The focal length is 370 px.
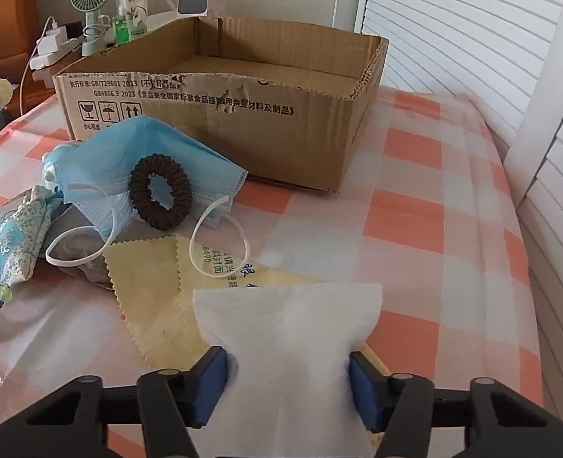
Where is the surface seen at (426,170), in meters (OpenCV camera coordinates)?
(0.126, -0.053, 0.307)

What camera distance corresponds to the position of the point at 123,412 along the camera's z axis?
0.252ft

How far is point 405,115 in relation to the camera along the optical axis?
386 millimetres

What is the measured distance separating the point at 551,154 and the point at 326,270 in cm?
26.3

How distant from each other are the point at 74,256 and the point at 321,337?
0.481 feet

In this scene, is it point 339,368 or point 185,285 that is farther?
point 185,285

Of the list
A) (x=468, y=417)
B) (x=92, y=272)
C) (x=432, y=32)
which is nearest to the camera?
(x=468, y=417)

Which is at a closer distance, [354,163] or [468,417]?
[468,417]

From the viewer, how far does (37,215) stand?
0.643 ft

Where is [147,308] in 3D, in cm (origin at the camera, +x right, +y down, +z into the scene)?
(-7.3, 4.2, 18.9)

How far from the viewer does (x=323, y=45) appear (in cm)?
42.0

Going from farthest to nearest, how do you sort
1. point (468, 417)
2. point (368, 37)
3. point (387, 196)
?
point (368, 37) → point (387, 196) → point (468, 417)

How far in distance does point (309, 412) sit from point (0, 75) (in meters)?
1.014

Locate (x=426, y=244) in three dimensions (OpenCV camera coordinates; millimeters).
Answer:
(97, 9, 238)

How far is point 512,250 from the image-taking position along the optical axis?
0.790ft

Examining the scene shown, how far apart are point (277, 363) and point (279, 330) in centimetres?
1.5

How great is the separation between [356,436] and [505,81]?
1.518 ft

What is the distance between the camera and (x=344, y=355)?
0.134m

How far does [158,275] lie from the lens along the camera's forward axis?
20.4cm

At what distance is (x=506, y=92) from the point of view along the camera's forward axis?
39.1 centimetres

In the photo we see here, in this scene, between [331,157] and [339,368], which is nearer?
[339,368]

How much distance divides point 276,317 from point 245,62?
0.397 metres

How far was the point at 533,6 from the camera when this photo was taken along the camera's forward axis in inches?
12.11
